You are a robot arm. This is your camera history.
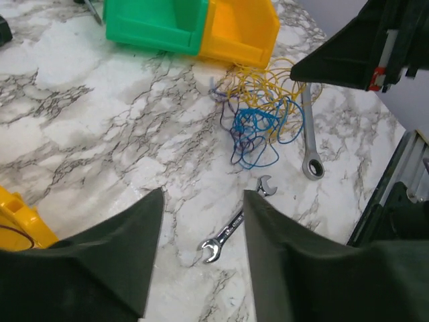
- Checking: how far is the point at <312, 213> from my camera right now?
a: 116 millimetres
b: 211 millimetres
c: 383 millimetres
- c
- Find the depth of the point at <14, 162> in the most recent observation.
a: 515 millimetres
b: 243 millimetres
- b
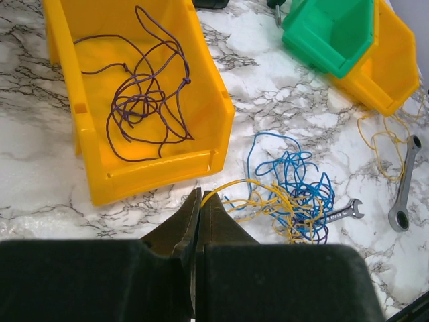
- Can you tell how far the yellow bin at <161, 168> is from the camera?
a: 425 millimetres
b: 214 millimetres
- b
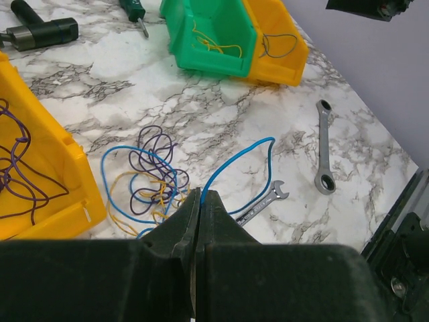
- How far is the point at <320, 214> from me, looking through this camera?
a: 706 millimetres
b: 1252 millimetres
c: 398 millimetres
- c
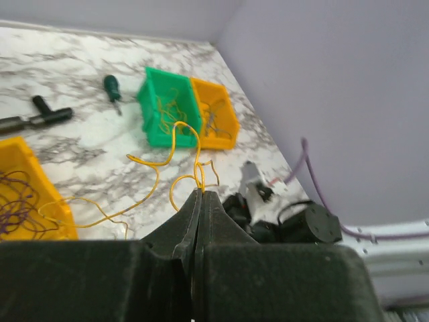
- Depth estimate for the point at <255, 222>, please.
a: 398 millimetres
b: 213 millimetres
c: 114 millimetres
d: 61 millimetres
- a
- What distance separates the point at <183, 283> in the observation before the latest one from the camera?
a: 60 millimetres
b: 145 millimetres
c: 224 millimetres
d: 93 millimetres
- a
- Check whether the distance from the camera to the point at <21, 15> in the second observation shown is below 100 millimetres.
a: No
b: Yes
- a
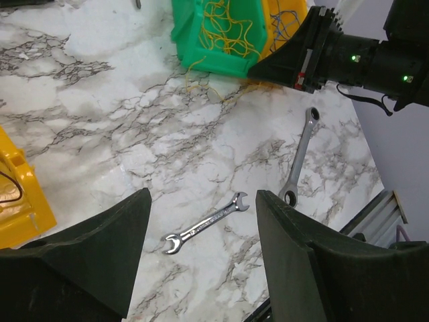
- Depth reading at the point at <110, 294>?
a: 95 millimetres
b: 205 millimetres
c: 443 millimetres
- a
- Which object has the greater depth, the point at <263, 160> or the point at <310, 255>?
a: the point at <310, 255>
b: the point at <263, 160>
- b
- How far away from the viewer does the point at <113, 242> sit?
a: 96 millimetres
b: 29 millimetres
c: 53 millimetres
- a
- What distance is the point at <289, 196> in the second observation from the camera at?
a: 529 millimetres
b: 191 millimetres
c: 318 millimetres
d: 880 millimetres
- c
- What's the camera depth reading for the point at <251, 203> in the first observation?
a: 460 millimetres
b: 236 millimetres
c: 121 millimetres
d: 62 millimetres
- c
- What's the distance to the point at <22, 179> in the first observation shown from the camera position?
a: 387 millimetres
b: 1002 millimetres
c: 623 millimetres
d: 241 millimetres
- d
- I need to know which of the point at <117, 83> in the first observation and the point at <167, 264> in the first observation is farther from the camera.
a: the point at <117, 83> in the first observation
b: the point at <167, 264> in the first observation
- a
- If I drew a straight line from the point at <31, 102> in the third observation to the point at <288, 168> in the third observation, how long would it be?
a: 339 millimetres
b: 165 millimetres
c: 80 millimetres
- a
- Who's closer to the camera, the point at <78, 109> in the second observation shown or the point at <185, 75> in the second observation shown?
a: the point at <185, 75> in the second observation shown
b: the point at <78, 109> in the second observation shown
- b
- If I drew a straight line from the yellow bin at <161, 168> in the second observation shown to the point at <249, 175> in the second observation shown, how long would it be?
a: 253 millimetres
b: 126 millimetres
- b
